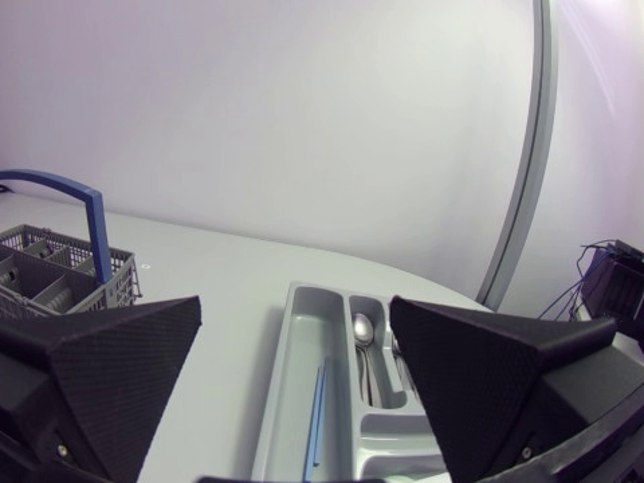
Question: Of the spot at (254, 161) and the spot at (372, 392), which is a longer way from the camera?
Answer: spot at (254, 161)

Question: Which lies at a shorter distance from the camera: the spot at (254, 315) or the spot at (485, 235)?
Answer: spot at (254, 315)

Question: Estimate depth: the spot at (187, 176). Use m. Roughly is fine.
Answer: 0.74

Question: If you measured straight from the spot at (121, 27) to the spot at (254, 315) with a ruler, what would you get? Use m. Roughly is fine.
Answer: 0.85

